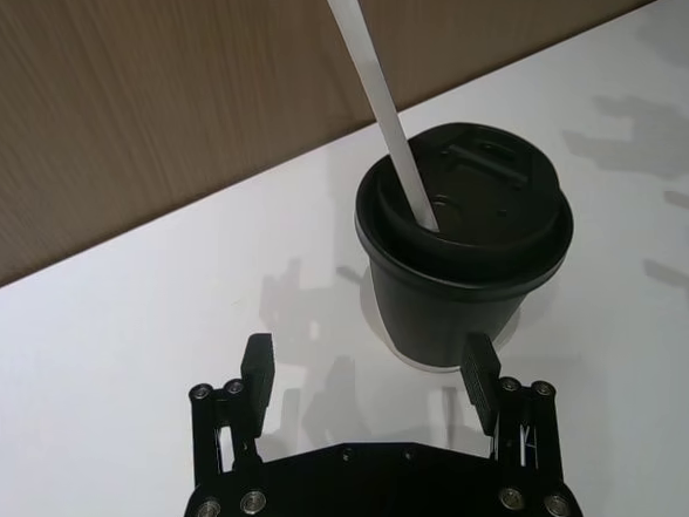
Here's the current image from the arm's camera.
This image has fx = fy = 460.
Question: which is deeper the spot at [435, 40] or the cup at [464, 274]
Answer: spot at [435, 40]

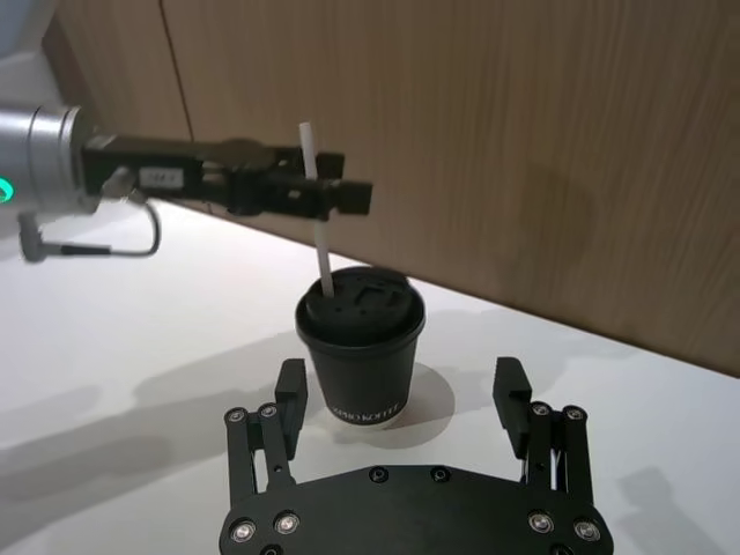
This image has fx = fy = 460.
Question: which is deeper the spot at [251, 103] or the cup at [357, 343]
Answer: spot at [251, 103]

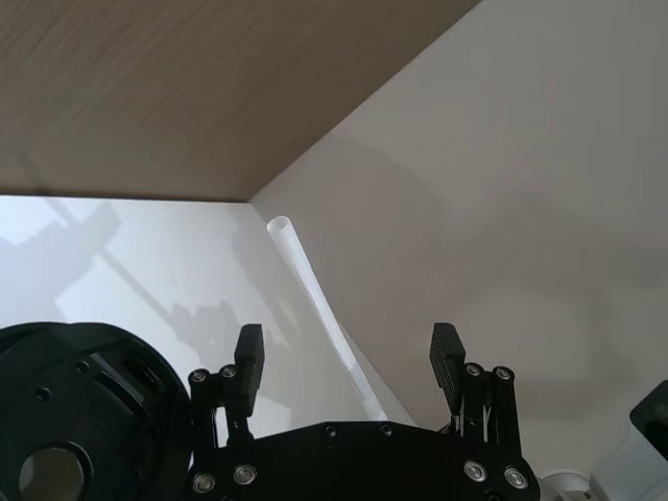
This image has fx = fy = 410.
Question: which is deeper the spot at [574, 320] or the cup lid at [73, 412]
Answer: spot at [574, 320]

